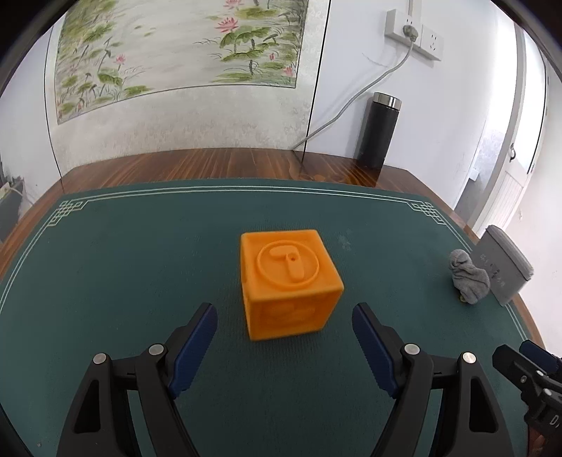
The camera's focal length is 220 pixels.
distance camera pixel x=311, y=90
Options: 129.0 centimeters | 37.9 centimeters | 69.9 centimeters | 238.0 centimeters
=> 37.9 centimeters
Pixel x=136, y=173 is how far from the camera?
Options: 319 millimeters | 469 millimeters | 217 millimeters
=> 319 millimeters
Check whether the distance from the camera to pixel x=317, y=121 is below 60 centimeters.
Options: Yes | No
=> Yes
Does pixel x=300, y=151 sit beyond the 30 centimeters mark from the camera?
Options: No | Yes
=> Yes
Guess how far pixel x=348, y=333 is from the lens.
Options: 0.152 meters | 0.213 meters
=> 0.152 meters
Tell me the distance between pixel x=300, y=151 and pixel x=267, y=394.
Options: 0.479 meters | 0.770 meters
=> 0.479 meters
